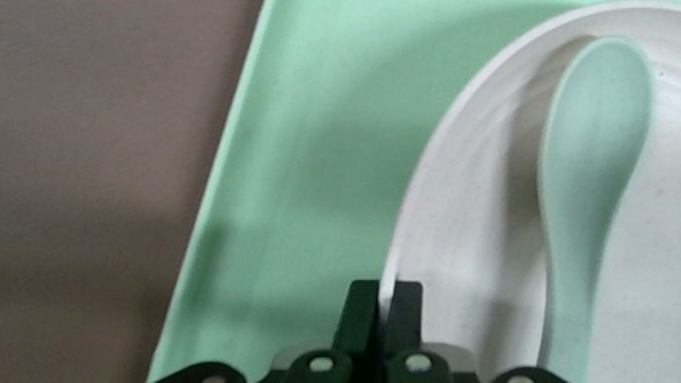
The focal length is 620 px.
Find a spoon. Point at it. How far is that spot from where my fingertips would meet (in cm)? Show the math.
Where the fingertips would meet: at (385, 342), depth ≈ 16.4 cm
Spoon: at (599, 115), depth ≈ 20.1 cm
Ahead = object depth - fingertip depth = 20.1 - 16.4 = 3.7 cm
Right of the fingertips ≈ 6.7 cm
Down from the fingertips ≈ -6.0 cm
Total distance = sqrt(ahead^2 + right^2 + down^2) = sqrt(3.7^2 + 6.7^2 + (-6.0)^2) = 9.7 cm
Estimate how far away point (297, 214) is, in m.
0.208
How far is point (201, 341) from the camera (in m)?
0.202
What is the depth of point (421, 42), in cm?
21.5
